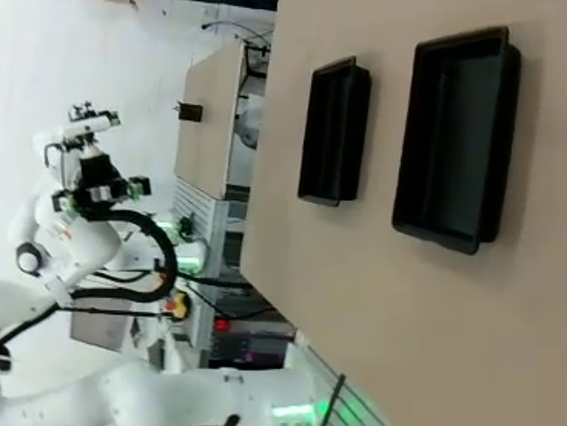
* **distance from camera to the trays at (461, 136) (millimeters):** 504
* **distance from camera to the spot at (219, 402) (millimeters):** 938
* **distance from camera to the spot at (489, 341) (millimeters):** 434
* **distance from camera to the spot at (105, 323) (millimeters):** 3079
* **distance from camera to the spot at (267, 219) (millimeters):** 1010
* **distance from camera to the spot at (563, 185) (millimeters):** 381
